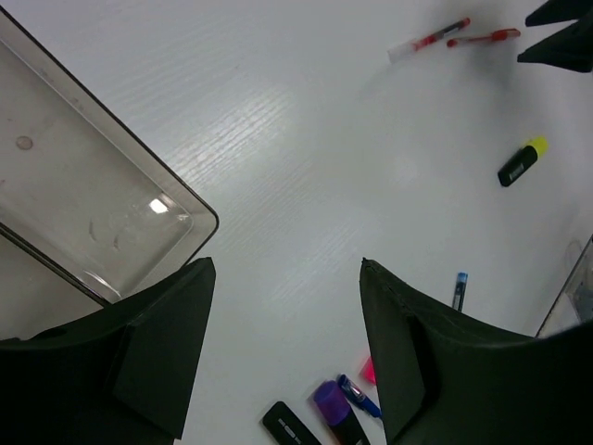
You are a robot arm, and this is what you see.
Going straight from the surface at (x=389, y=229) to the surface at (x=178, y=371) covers 30.1 cm.
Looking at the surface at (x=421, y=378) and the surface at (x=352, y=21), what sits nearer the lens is the surface at (x=421, y=378).
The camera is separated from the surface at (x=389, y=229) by 37.9 cm.
